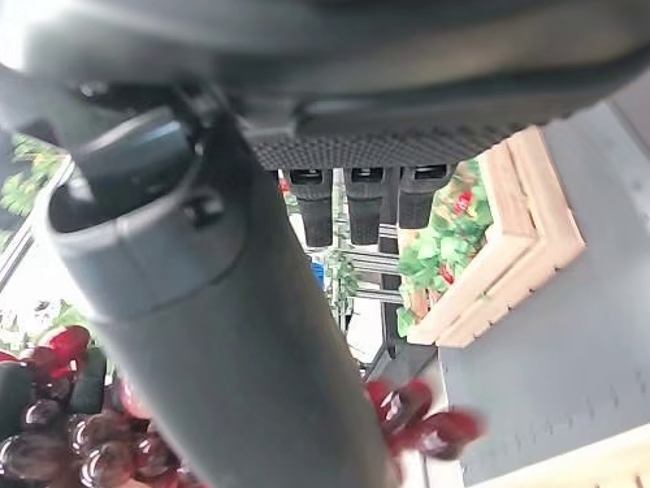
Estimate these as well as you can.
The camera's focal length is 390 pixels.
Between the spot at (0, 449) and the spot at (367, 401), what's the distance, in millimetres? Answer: About 167 mm
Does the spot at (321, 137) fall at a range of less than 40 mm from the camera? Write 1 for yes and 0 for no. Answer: 0
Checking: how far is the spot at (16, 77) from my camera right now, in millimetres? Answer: About 52 mm
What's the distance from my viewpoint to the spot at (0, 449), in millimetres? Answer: About 153 mm
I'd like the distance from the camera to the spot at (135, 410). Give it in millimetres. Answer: About 165 mm
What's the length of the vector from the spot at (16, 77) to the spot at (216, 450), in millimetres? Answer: About 65 mm
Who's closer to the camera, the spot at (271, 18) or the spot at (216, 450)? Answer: The spot at (271, 18)
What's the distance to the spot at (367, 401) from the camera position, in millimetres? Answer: About 90 mm
